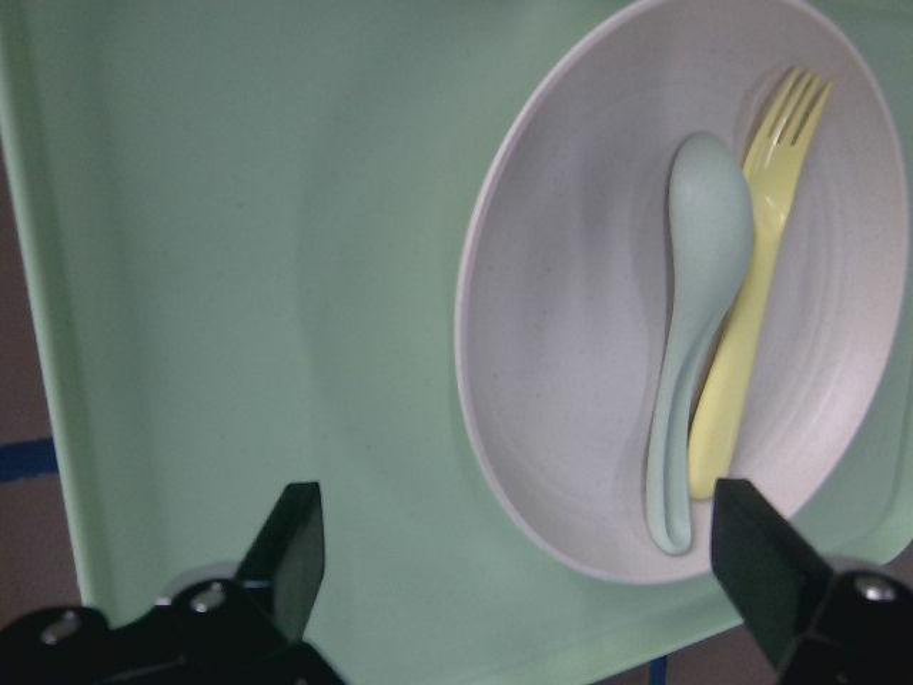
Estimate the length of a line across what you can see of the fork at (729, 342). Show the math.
Actual size: about 15.6 cm
Edges: (690, 490), (802, 70)
Size in pixels = sqrt((802 - 690)^2 + (490 - 70)^2) = 435 px
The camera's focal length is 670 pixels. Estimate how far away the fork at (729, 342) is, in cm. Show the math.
Depth = focal length * actual size / size in pixels = 670 * 15.6 / 435 = 24.0 cm
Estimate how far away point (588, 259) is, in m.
0.22
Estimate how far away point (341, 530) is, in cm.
20.3
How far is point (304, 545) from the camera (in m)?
0.13
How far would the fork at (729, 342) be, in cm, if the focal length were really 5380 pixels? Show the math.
Depth = focal length * actual size / size in pixels = 5380 * 15.6 / 435 = 192.9 cm
